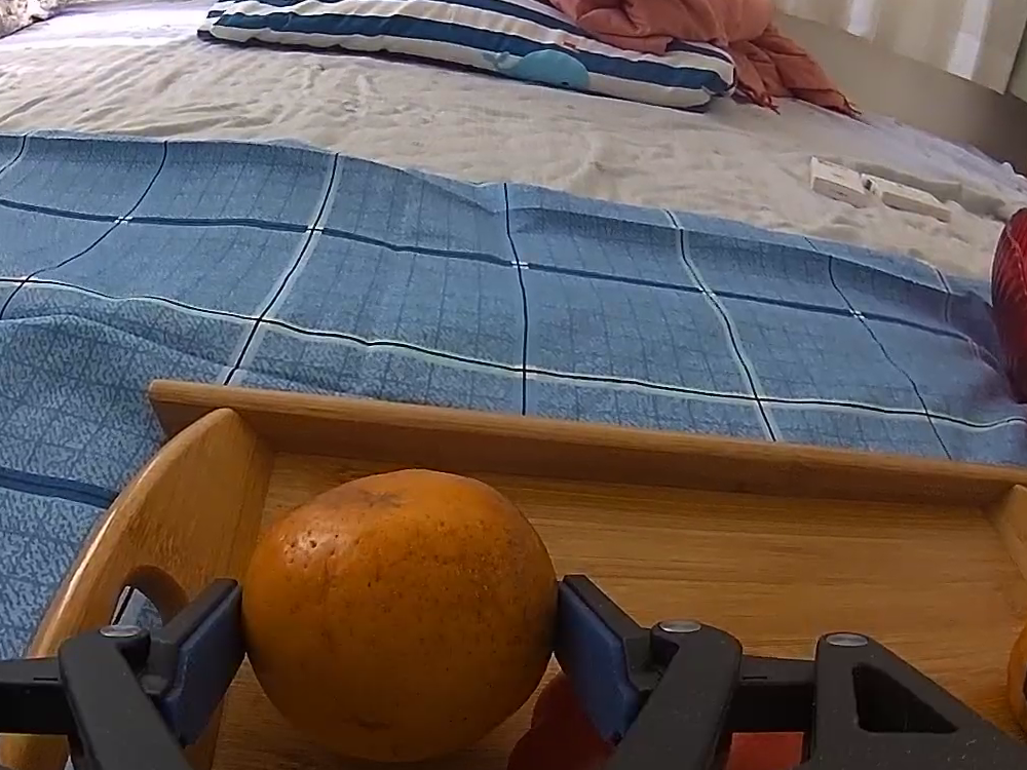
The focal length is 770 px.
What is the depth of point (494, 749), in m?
0.166
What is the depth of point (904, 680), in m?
0.077
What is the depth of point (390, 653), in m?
0.124
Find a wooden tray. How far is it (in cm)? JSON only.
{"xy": [768, 551], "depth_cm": 23.8}
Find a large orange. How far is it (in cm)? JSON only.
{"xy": [398, 613], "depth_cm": 12.5}
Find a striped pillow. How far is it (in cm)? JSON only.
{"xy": [470, 28], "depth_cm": 88.0}
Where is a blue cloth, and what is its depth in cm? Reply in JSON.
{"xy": [101, 336], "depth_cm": 28.1}
